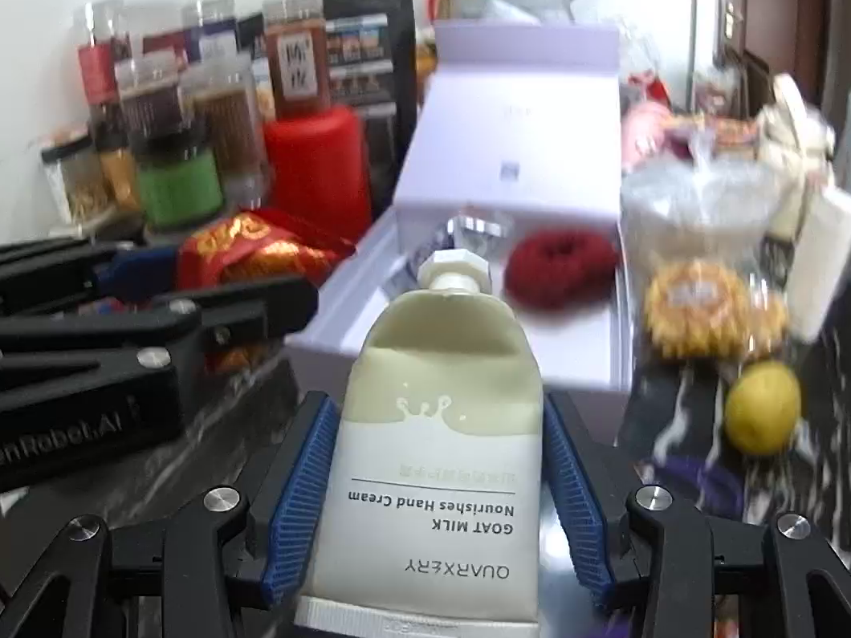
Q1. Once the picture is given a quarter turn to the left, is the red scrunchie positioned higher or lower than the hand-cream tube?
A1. Higher

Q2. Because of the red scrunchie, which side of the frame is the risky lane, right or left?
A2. Right

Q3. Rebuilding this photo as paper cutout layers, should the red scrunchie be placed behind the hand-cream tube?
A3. Yes

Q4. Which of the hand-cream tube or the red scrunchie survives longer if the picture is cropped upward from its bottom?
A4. The red scrunchie

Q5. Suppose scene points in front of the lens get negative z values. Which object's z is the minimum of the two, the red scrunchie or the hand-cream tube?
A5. The red scrunchie

